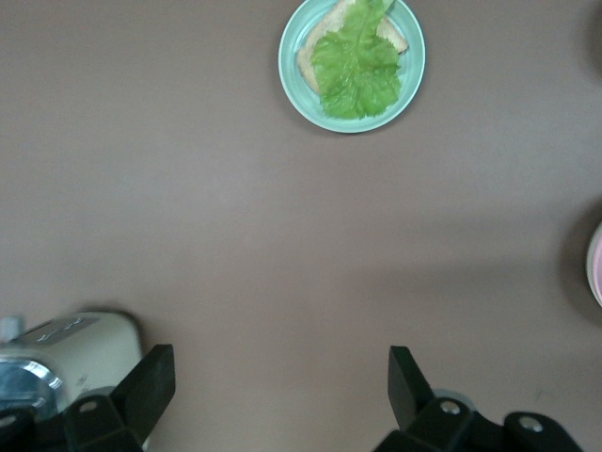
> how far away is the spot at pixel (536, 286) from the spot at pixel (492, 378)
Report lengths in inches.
6.0 inches
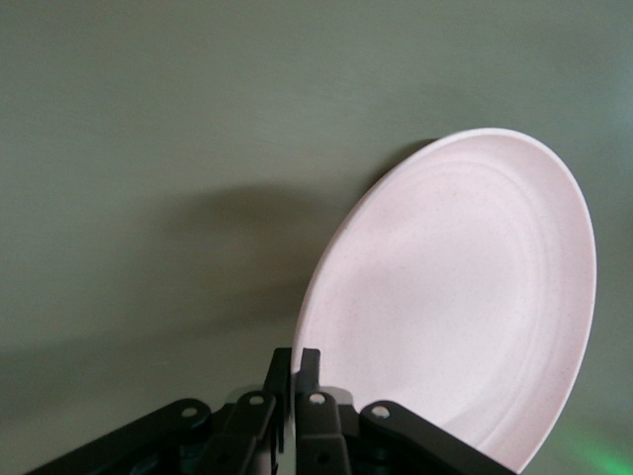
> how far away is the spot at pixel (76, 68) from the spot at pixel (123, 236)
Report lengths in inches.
3.8 inches
